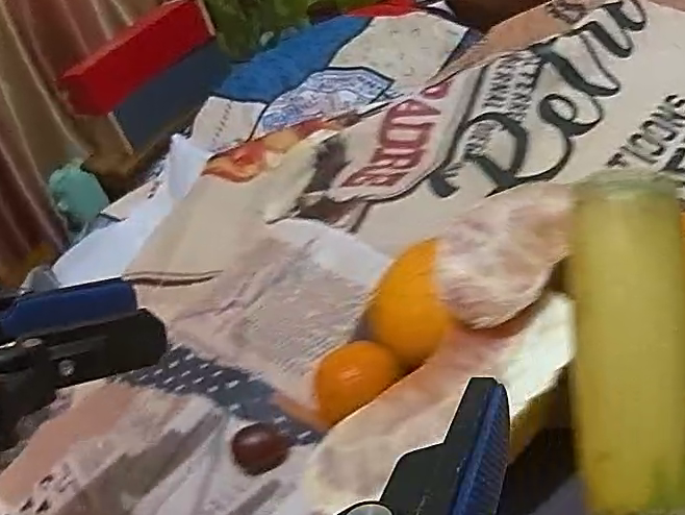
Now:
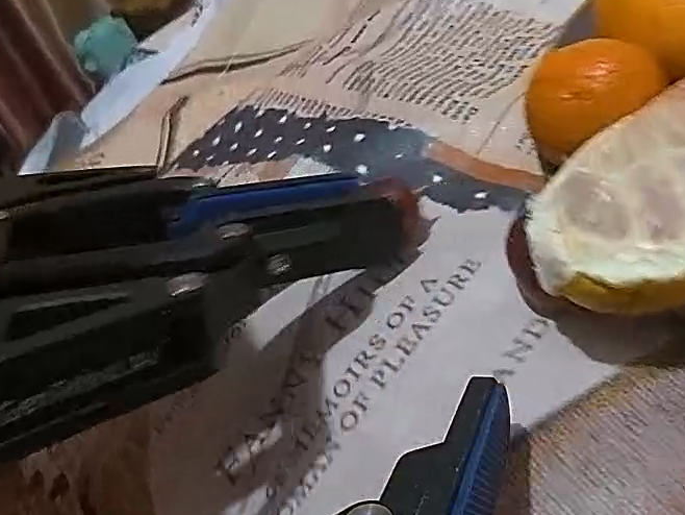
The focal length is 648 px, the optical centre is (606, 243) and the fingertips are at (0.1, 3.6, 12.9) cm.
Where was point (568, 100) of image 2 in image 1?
[333, 392]
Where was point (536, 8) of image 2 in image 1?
[365, 277]
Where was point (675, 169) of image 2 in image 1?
[376, 451]
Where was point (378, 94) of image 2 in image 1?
[247, 348]
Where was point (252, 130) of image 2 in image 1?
[169, 361]
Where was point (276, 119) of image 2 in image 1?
[184, 356]
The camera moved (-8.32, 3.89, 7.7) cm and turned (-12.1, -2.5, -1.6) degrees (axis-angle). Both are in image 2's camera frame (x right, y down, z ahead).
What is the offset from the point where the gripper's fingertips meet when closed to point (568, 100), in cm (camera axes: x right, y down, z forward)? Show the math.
Same point in image 1: (333, 392)
Lens distortion: too large to triangulate
Depth by eye ≈ 15.4 cm
Right of the camera = (x - centre x) * depth / focal length = (568 - 606) * 15.4 / 648 = -0.9 cm
Down from the camera = (y - centre y) * depth / focal length = (100 - 243) * 15.4 / 648 = -3.4 cm
From the fingertips = (right, down, depth) - fingertips = (-0.9, -3.4, 15.4) - (0.1, 3.6, 12.9) = (-1.0, -7.0, 2.5) cm
If I closed now, would that point be between the fingertips? no
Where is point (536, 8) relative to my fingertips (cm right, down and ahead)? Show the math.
Same point in image 1: (365, 277)
Lens distortion: too large to triangulate
Depth by eye ≈ 24.3 cm
Right of the camera ≈ -2.8 cm
Down from the camera ≈ -9.3 cm
From the fingertips = (right, down, depth) - fingertips = (-2.8, -9.3, 24.3) - (0.1, 3.6, 12.9) = (-2.9, -12.9, 11.4) cm
If I closed now, would that point be between the fingertips? no
